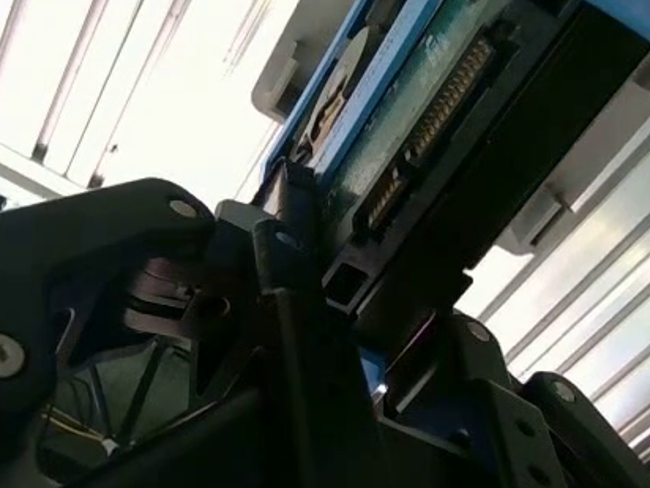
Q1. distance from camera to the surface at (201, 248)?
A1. Roughly 108 mm

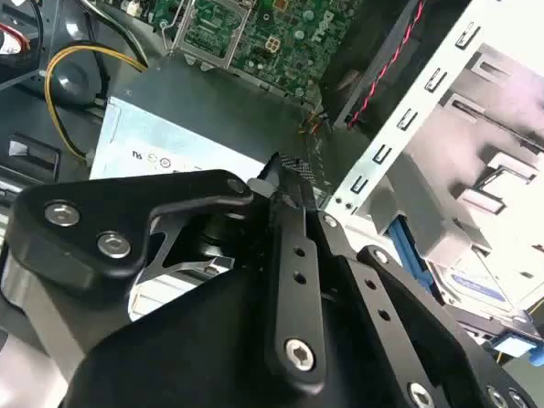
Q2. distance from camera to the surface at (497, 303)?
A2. Roughly 319 mm

